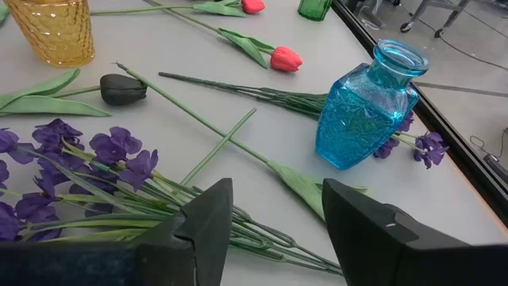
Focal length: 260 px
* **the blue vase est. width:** 6.5 cm
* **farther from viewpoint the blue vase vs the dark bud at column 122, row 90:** The dark bud
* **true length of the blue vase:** 12.7 cm
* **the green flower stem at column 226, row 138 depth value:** 26.1 cm
